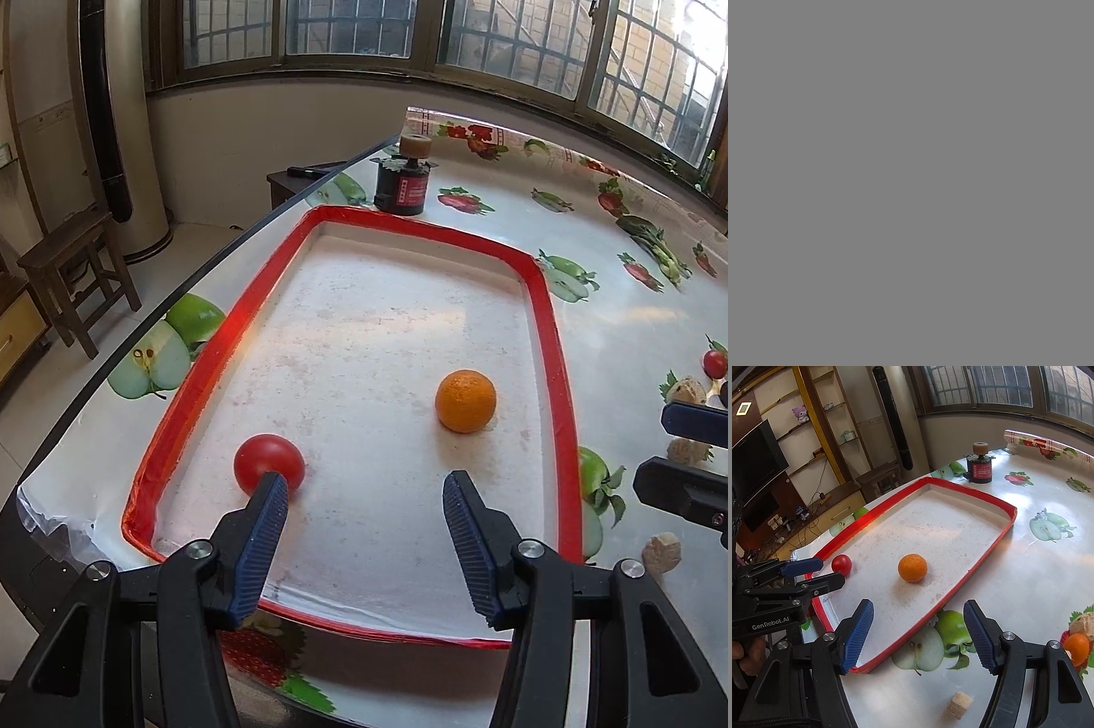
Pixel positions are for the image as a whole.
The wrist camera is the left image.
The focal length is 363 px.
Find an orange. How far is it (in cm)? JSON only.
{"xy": [465, 401], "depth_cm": 18.4}
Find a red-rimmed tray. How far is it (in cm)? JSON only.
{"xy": [551, 330], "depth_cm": 23.4}
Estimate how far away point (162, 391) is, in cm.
19.4
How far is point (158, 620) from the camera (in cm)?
5.1
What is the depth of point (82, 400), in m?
0.172
